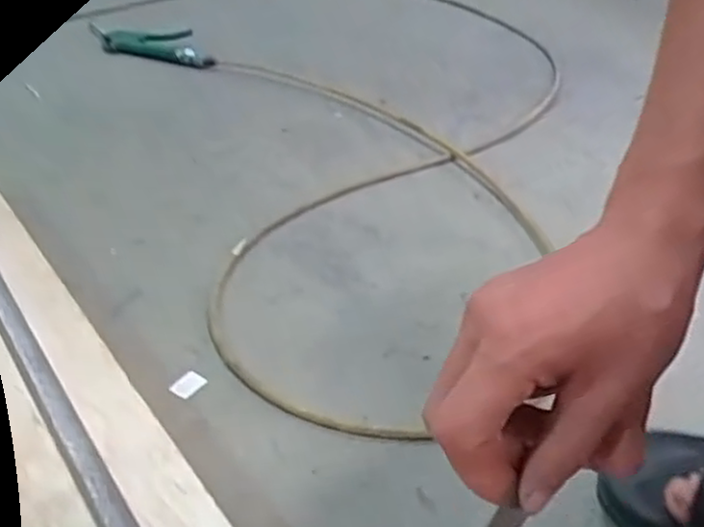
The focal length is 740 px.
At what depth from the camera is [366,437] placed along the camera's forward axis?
0.522 meters

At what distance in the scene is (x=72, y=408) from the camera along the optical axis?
43.0 centimetres

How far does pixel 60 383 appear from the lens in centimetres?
44.4

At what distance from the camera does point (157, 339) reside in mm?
586

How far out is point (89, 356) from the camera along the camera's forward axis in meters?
0.460

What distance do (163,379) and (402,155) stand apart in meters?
0.415

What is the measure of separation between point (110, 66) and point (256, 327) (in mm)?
574

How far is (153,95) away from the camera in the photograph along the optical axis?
0.970 m

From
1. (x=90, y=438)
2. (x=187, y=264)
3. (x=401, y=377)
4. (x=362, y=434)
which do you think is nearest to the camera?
(x=90, y=438)

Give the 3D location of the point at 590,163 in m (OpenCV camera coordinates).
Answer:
(0.286, -0.119, 0.885)

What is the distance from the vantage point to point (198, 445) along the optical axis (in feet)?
1.647

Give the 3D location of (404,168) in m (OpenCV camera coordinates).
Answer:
(0.060, -0.108, 0.840)

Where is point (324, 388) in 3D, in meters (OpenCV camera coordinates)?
(-0.021, 0.095, 0.562)

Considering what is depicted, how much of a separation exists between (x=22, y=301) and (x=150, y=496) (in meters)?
0.182

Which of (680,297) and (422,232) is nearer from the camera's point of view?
(680,297)

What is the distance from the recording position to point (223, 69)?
97.4cm

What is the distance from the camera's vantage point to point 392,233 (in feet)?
2.405

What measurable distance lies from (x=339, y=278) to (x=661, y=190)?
424 mm

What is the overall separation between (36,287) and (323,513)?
0.245 metres

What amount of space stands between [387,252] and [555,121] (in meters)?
0.400

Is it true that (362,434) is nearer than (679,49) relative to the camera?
No

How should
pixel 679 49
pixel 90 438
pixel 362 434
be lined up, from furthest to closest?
pixel 362 434, pixel 90 438, pixel 679 49
